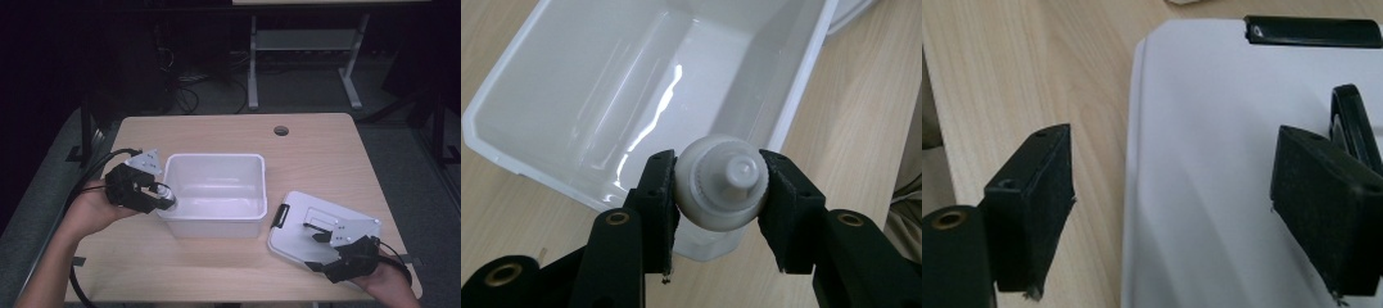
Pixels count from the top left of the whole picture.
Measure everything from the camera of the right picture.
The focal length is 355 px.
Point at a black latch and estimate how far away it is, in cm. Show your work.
Pixel: (1313, 30)
Endpoints: (1246, 30), (1379, 34)
Apparent span = √((1379 − 1246)² + (34 − 30)²) = 133 px
Actual span ≈ 6.7 cm
Distance = focal length × actual span / apparent span = 355 × 6.7 / 133 = 17.9 cm
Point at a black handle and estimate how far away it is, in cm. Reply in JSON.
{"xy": [1351, 126], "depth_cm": 11.0}
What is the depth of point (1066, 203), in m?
0.100
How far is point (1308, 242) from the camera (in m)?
0.084
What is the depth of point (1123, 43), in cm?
20.7
